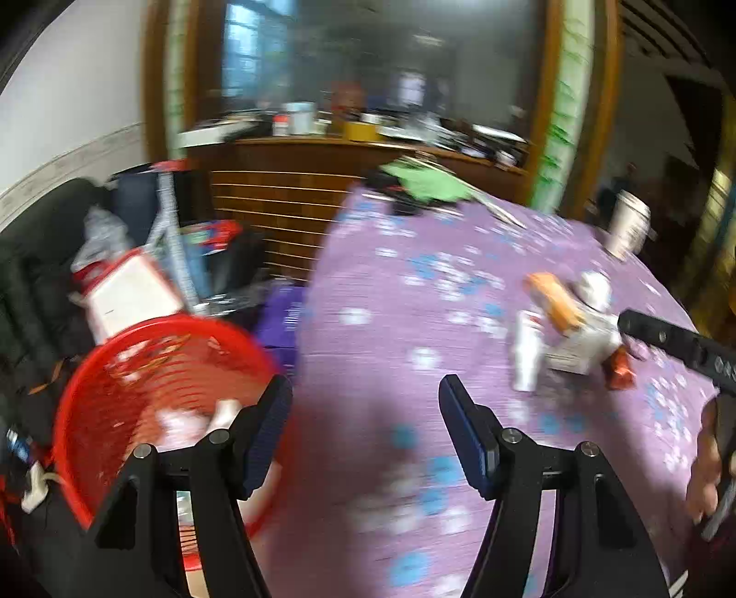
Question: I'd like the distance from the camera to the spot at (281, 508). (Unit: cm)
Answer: 14.7

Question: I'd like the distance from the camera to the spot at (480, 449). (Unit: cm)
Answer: 6.9

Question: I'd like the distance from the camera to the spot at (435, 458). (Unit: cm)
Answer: 18.5

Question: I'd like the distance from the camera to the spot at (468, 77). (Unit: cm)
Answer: 67.5

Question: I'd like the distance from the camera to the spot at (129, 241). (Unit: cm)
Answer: 64.6

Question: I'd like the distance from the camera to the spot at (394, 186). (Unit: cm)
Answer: 53.6

